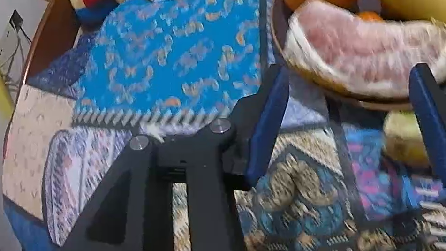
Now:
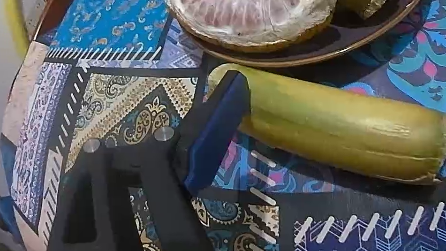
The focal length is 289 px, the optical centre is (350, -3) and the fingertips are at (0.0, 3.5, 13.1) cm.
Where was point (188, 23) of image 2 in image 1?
[339, 82]
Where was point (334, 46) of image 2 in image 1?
out of view
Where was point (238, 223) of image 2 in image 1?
[420, 233]
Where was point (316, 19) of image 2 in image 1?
out of view
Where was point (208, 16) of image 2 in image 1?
[367, 74]
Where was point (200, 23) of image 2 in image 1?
[358, 82]
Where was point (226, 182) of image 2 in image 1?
[399, 207]
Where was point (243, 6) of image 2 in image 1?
[398, 63]
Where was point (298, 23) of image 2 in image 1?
[442, 70]
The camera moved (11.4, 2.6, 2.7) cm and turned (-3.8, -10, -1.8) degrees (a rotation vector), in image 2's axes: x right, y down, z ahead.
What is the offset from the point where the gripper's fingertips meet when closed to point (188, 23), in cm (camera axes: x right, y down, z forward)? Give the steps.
In image 1: (339, 82)
Lens distortion: too large to triangulate
Estimated depth: about 14.4 cm
Right of the camera: about -9.1 cm
Down from the camera: about 1.5 cm
Offset = (right, down, depth) - fingertips = (-9.1, 1.5, 14.4) - (0.0, 3.5, 13.1) = (-9.1, -2.0, 1.3) cm
Between the fingers? no
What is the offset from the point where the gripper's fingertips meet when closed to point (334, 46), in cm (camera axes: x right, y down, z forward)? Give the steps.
In image 1: out of view, so can't triangulate
Estimated depth: about 14.9 cm
Right of the camera = (x - centre x) * depth / focal length = (334 - 350) * 14.9 / 289 = -0.8 cm
Down from the camera = (y - centre y) * depth / focal length = (46 - (-3)) * 14.9 / 289 = 2.5 cm
Offset = (right, down, depth) - fingertips = (-0.8, 2.5, 14.9) - (0.0, 3.5, 13.1) = (-0.8, -1.0, 1.8) cm
Between the fingers? no
